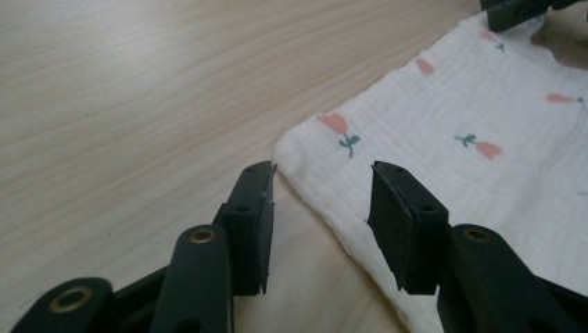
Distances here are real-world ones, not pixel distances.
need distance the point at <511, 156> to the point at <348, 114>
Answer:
~10.8 cm
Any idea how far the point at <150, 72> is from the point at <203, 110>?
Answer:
They're about 3.7 cm apart.
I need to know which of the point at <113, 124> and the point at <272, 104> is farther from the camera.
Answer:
The farther one is the point at <272, 104>.
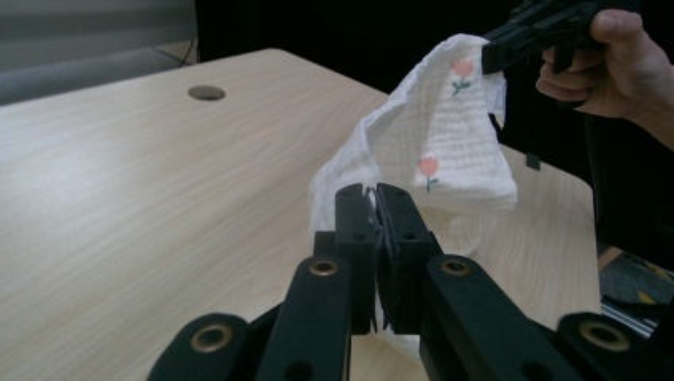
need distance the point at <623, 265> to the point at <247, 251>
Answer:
~177.0 cm
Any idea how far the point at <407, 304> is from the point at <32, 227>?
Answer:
They're about 30.7 cm apart.
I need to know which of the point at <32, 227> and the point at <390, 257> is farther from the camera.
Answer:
The farther one is the point at <32, 227>.
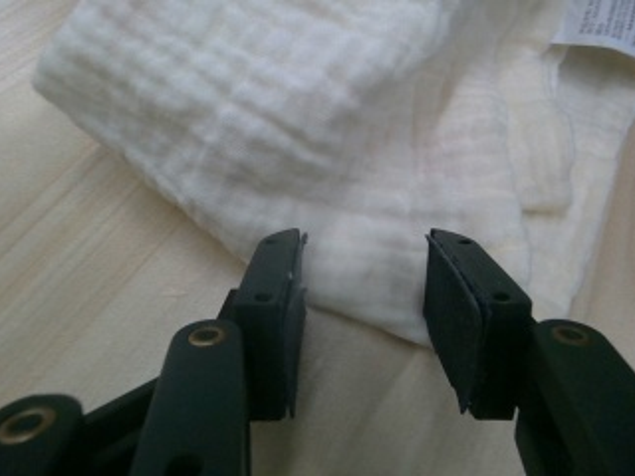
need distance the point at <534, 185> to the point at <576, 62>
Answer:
~6.7 cm
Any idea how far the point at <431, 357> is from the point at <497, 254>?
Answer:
They're about 3.2 cm apart.
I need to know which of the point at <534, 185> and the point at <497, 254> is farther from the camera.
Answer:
The farther one is the point at <534, 185>.
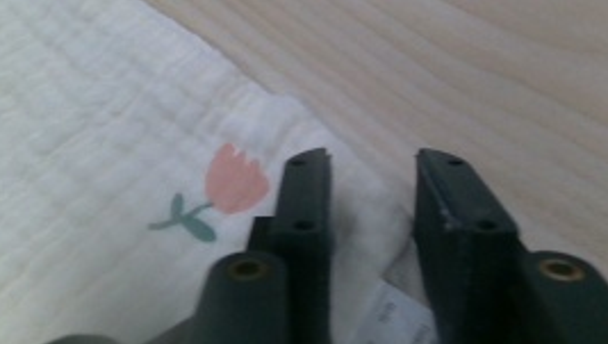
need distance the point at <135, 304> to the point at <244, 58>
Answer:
~6.8 cm
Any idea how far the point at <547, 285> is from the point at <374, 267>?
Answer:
They're about 3.5 cm apart.
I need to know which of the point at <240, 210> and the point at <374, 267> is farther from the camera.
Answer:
The farther one is the point at <240, 210>.
